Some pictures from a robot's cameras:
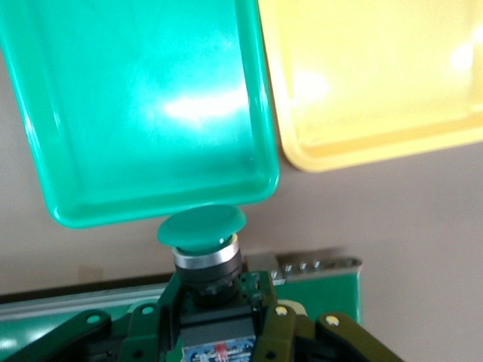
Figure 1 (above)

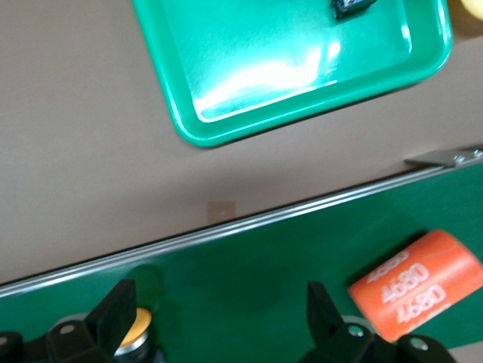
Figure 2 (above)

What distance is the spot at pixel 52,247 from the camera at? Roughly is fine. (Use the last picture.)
about 308 millimeters
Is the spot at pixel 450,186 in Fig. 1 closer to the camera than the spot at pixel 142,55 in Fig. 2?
no
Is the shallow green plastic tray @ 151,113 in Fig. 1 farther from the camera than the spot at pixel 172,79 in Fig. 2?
yes
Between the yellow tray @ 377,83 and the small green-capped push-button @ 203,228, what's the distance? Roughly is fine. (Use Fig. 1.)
about 283 millimeters
